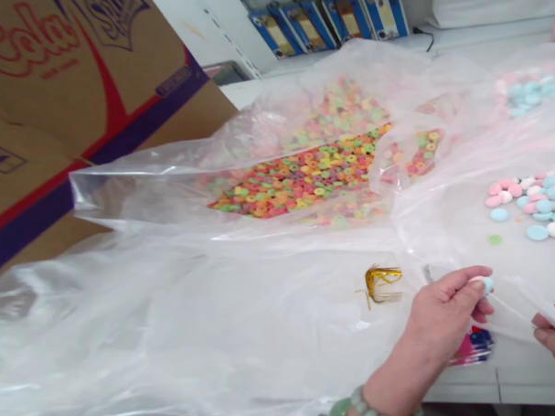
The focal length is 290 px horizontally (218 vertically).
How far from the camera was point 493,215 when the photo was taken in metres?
0.34

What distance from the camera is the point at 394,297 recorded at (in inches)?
13.67

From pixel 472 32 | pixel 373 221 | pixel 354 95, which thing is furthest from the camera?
pixel 472 32

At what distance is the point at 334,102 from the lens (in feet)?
1.83

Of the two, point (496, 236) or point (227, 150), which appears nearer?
point (496, 236)

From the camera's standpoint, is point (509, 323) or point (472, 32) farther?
point (472, 32)

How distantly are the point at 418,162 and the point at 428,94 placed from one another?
0.14m

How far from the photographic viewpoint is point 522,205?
32.6 centimetres

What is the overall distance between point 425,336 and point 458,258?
0.16m

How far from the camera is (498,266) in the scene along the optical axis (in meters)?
0.29

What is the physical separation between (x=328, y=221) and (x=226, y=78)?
4.144ft

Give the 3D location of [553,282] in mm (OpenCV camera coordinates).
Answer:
(292, 117, 241)

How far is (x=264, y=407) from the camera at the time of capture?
0.34m

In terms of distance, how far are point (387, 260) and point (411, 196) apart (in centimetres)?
12.4

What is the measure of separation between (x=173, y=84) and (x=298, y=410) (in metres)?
0.78

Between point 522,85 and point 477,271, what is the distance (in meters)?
0.43

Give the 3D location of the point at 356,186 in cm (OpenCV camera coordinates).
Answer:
(12.4, -5.0, 51.8)

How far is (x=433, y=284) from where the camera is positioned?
0.800 feet

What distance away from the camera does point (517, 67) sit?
1.223ft

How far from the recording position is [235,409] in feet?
1.15

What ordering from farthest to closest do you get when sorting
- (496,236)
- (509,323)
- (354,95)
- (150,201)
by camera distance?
(150,201) → (354,95) → (496,236) → (509,323)

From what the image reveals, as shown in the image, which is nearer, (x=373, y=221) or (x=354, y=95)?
(x=373, y=221)

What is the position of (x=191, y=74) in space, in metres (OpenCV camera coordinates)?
(-0.162, -0.382, 0.804)
